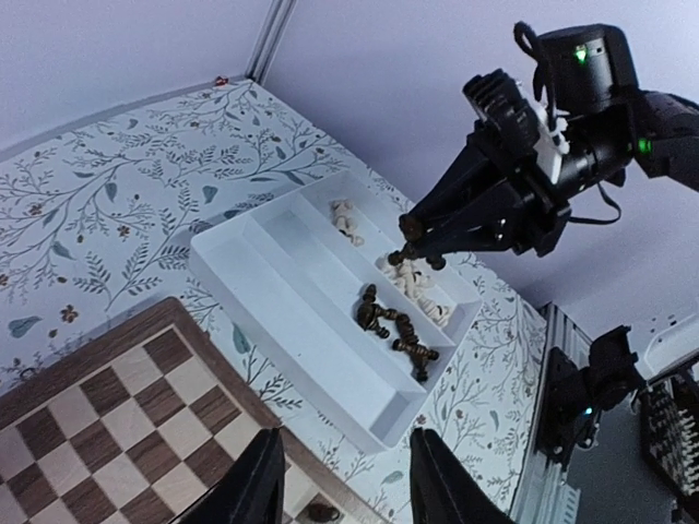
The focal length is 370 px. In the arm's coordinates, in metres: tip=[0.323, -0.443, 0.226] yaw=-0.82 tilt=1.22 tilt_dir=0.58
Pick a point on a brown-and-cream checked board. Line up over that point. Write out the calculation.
Brown-and-cream checked board: at (122, 431)
Spot straight below the gripper: (229, 492)
Error right in the image ≈ -0.087 m
Error up in the image ≈ 0.025 m
Image right, in the arm's axes = (cos(yaw), sin(yaw)) = (cos(-0.82), sin(-0.82)) = (0.682, -0.731)
Image up, in the arm's axes = (-sin(yaw), cos(yaw)) = (0.731, 0.682)
Move = error right × image right + error up × image up = -0.087 × (0.682, -0.731) + 0.025 × (0.731, 0.682) = (-0.041, 0.081) m
Target = tip + move = (0.323, -0.443) + (-0.041, 0.081) = (0.282, -0.362) m
Distance to move = √((-0.041)² + 0.081²) = 0.091 m
Already lined up (within 0.02 m)? 0.091 ≥ 0.02, so no
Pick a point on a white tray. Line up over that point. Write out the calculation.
White tray: at (282, 272)
Spot straight below the gripper: (229, 492)
Error right in the image ≈ 0.020 m
Error up in the image ≈ 0.224 m
Image right, in the arm's axes = (cos(yaw), sin(yaw)) = (cos(-0.82), sin(-0.82)) = (0.682, -0.731)
Image up, in the arm's axes = (-sin(yaw), cos(yaw)) = (0.731, 0.682)
Move = error right × image right + error up × image up = 0.020 × (0.682, -0.731) + 0.224 × (0.731, 0.682) = (0.177, 0.138) m
Target = tip + move = (0.323, -0.443) + (0.177, 0.138) = (0.500, -0.305) m
Distance to move = √(0.177² + 0.138²) = 0.224 m
Already lined up (within 0.02 m)? 0.224 ≥ 0.02, so no
